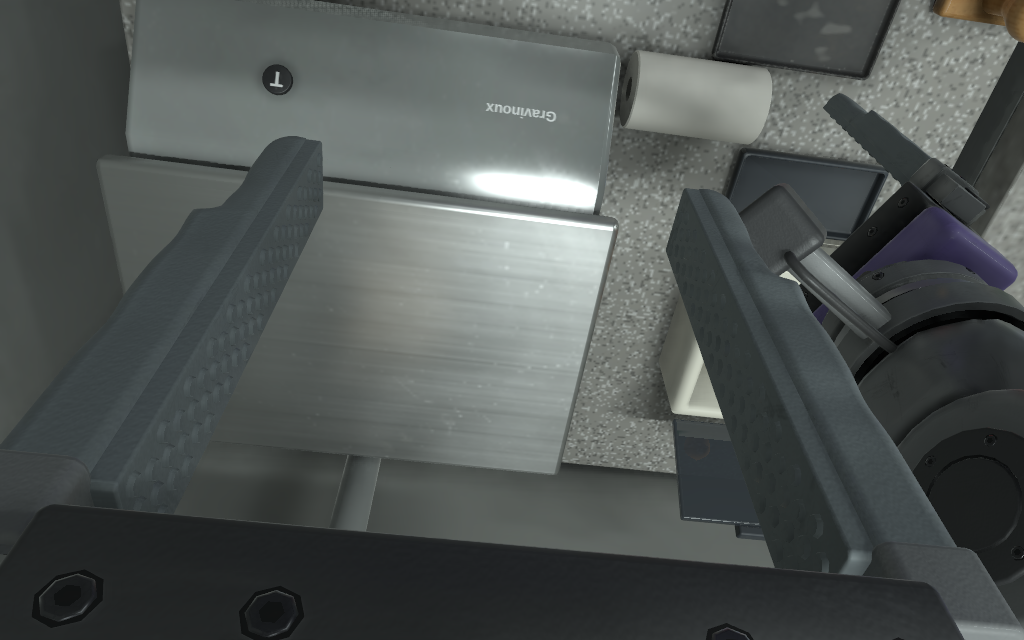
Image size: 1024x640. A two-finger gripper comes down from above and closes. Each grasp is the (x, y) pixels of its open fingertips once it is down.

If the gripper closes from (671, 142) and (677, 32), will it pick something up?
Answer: Yes

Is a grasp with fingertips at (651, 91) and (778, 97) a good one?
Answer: No

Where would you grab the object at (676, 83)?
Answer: [[678, 141], [706, 39]]

